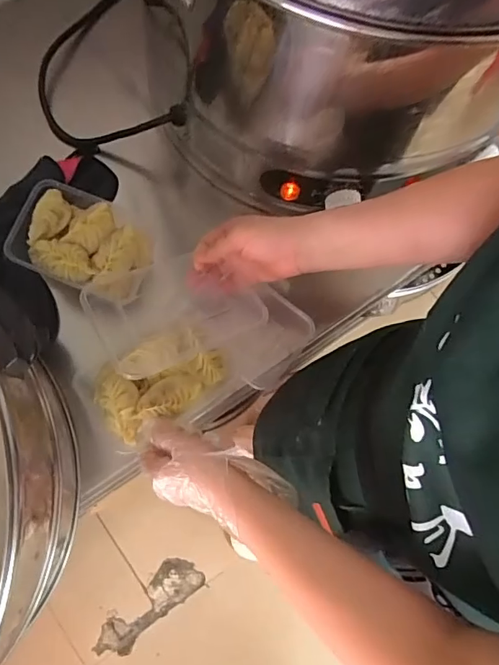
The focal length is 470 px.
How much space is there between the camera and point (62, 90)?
660mm

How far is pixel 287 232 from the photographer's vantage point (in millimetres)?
480

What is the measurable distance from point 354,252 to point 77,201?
0.34 m

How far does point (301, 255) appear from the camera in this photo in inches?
19.35

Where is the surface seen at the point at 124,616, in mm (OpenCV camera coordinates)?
(-361, 817, 1202)

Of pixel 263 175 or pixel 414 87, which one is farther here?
pixel 263 175

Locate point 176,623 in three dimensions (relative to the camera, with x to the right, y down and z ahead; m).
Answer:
(-0.216, 0.835, 1.221)

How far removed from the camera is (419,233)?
18.40 inches

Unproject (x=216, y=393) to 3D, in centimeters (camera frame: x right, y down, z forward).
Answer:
(-4.4, 7.6, 52.3)

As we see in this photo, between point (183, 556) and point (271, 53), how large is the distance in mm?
1228

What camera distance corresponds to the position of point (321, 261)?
49.9 centimetres

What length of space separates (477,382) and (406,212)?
21.8 centimetres

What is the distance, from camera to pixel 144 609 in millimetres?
1218

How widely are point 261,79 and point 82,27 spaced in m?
0.31

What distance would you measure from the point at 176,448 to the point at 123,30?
0.62 metres

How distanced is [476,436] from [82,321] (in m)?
0.50

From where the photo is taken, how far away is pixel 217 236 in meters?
0.51

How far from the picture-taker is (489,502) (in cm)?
26.1

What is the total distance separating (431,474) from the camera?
1.126 feet
